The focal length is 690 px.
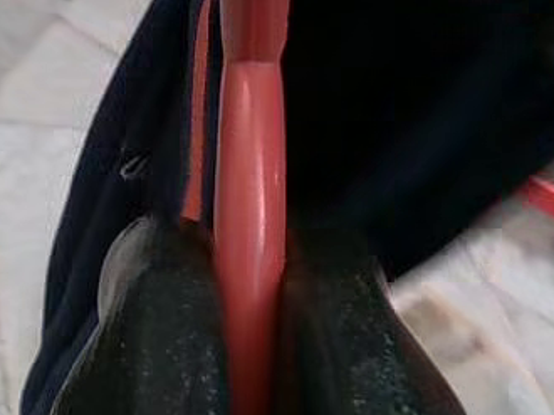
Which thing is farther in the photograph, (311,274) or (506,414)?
(506,414)

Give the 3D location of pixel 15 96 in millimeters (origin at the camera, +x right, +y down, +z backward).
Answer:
(-384, -164, -948)

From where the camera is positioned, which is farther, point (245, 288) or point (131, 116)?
point (131, 116)

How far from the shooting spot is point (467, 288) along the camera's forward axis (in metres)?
0.96

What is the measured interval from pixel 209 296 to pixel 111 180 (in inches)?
4.42

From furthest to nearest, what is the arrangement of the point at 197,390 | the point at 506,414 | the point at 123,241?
the point at 506,414
the point at 123,241
the point at 197,390

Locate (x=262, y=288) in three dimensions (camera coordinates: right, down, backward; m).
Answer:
(-0.002, 0.009, -0.079)

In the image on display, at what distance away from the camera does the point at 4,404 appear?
73.8 centimetres

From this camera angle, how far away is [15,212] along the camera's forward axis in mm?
857

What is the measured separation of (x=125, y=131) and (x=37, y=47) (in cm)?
93.2

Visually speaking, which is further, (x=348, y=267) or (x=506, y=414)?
(x=506, y=414)

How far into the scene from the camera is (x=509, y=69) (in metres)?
0.12

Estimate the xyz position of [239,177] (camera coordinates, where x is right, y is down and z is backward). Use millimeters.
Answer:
(-5, -4, -85)

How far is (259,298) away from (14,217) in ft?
2.78

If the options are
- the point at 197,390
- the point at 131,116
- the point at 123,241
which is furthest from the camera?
the point at 131,116

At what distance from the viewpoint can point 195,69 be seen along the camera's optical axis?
112mm

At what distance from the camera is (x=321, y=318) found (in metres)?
0.07

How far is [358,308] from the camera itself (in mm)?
69

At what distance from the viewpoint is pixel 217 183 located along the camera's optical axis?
0.286 feet

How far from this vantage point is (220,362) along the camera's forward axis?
0.206 ft

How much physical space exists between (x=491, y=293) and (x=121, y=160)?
0.87 m
